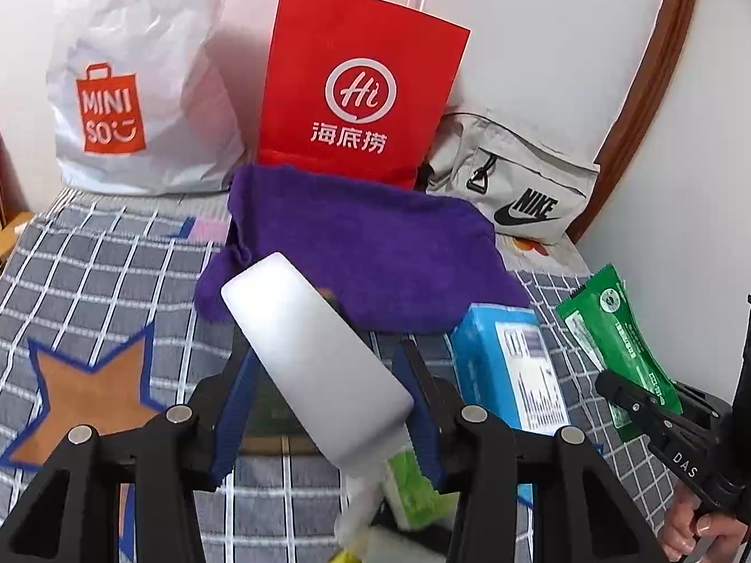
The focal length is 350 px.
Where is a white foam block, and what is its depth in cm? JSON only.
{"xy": [348, 401], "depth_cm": 9.3}
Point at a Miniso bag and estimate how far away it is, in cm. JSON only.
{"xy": [144, 114], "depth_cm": 28.8}
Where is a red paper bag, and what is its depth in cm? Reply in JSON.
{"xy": [360, 76], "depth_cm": 36.2}
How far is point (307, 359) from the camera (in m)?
0.099
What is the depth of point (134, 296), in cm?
29.4
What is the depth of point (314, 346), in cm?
10.1
